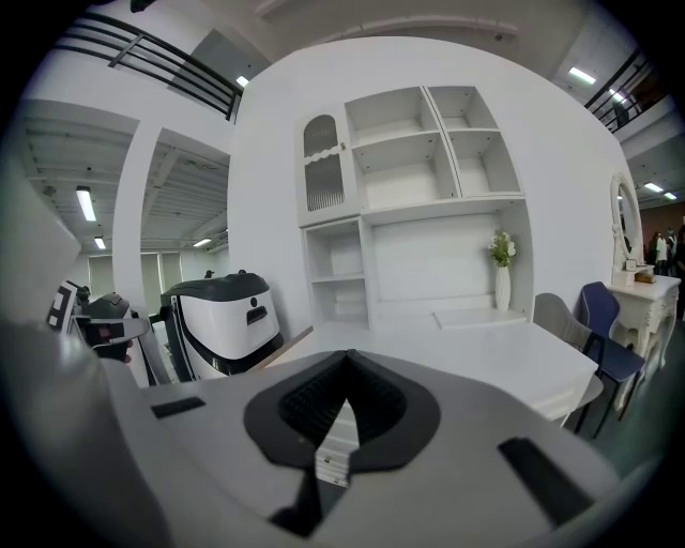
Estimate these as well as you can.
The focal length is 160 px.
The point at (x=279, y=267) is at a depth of 1.098 meters.
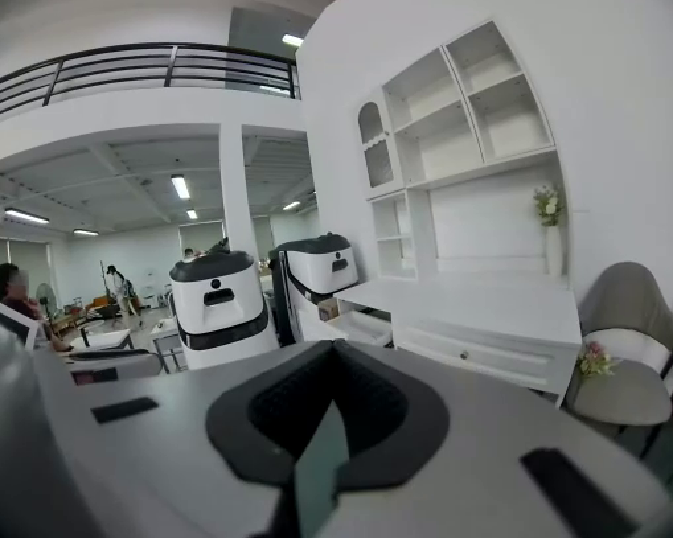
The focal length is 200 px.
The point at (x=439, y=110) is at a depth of 0.681 meters.
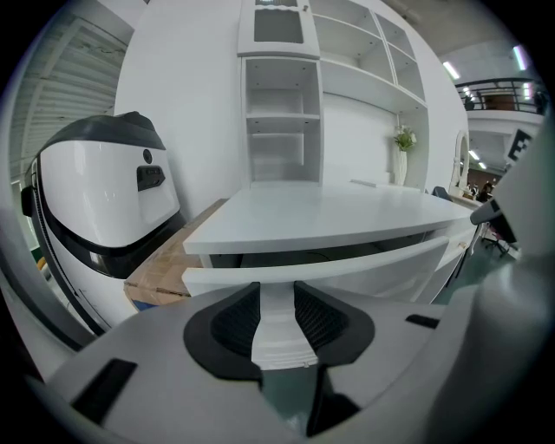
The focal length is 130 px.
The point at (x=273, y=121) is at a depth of 0.410 meters.
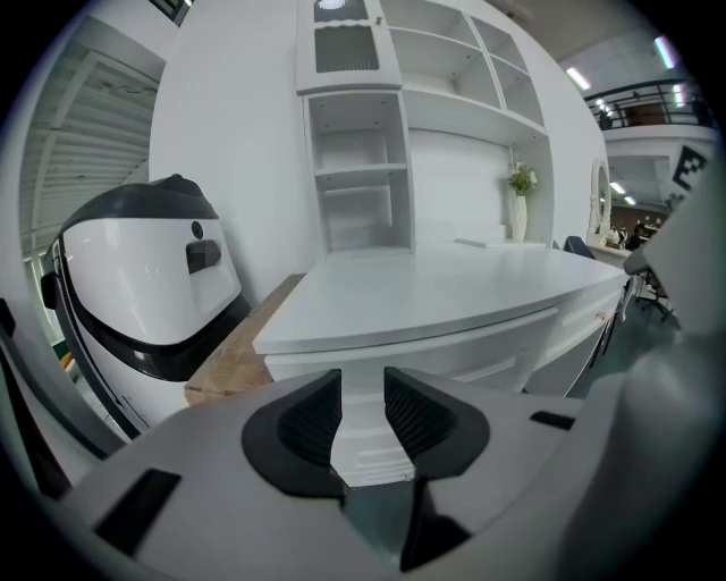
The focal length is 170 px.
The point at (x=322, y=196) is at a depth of 0.540 meters.
